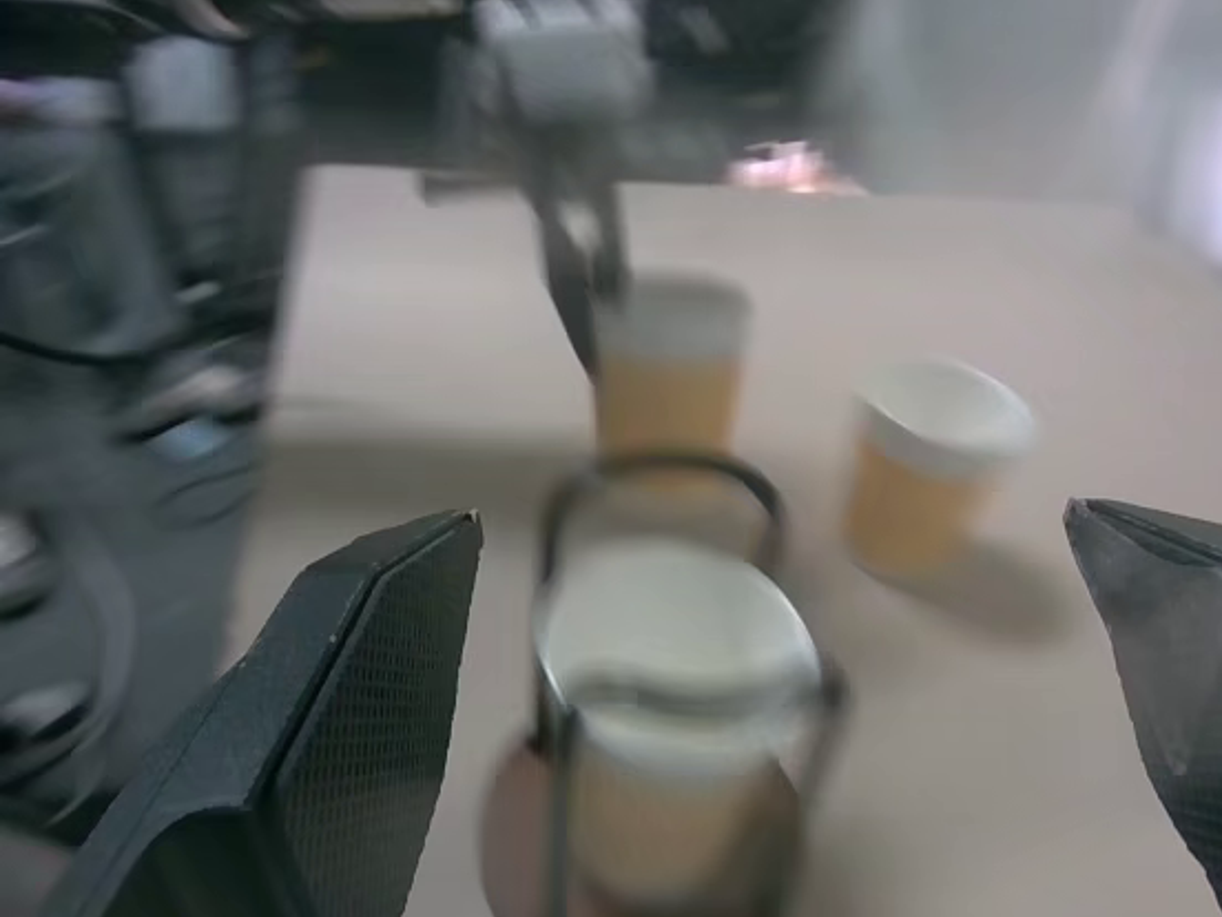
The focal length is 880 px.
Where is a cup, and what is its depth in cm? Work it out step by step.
Position in the image: (941, 424)
Opposite edges: (930, 567), (953, 362)
Size in pixels = sqrt((953 - 930)^2 + (567 - 362)^2) = 206 px
Real size ≈ 9.5 cm
Distance from the camera = focal length * real size / size in pixels = 880 * 9.5 / 206 = 40.6 cm
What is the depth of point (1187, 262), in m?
0.860
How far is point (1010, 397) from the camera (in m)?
0.387
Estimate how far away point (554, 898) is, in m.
0.250
